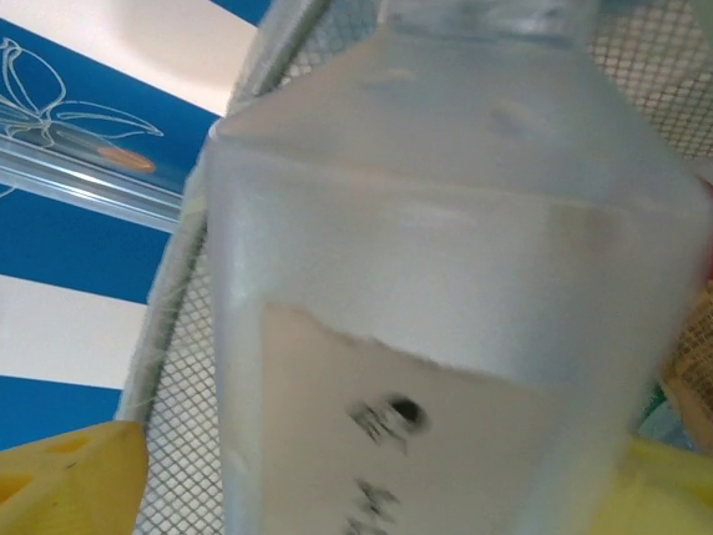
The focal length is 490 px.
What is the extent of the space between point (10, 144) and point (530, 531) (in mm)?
617

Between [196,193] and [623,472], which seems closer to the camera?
[623,472]

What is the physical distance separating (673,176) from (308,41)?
98 mm

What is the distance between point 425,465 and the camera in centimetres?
6.7

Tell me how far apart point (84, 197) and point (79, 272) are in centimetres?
8.9

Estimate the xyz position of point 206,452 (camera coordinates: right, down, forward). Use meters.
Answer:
(-0.049, 0.061, 0.158)

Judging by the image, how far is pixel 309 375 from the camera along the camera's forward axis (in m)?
0.066

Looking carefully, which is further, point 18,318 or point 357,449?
point 18,318

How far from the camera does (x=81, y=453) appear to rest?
75mm

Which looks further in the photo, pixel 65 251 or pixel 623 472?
pixel 65 251

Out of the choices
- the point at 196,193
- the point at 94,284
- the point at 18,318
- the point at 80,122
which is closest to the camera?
the point at 196,193

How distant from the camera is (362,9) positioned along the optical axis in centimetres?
12.0

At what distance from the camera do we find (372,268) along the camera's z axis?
6.1cm

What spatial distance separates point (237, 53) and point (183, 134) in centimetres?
15.5

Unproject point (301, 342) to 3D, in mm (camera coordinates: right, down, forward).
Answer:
(-7, 10, 65)

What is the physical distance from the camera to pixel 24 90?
40.3 centimetres

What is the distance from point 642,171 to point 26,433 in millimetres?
648

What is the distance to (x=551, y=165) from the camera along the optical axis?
2.34 inches

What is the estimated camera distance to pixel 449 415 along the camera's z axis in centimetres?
6.3

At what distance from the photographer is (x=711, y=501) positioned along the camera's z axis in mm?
68

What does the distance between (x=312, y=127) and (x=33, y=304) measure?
1.973 ft

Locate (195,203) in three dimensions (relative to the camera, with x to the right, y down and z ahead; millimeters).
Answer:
(-52, -20, 157)

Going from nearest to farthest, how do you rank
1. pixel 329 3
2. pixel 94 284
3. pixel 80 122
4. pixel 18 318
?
pixel 329 3 → pixel 80 122 → pixel 18 318 → pixel 94 284
